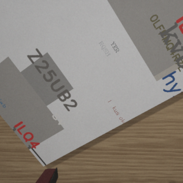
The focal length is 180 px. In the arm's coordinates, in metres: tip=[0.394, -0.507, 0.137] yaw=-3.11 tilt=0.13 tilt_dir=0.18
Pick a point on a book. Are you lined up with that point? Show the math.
Book: pixel (89, 63)
Going straight down, the gripper lands at: (132, 118)
Error right in the picture ≈ -0.040 m
Error up in the picture ≈ 0.059 m
Picture right, in the arm's axes = (cos(yaw), sin(yaw)) = (cos(-3.11), sin(-3.11)) = (-1.000, -0.032)
Picture up, in the arm's axes = (-sin(yaw), cos(yaw)) = (0.032, -1.000)
Move = error right · picture right + error up · picture up = -0.040 · (-1.000, -0.032) + 0.059 · (0.032, -1.000) = (0.042, -0.058) m
Target = tip + move = (0.394, -0.507) + (0.042, -0.058) = (0.436, -0.565) m
Length of the move = √(0.042² + (-0.058)²) = 0.072 m
Lined up (within 0.02 m)? 0.072 ≥ 0.02, so no
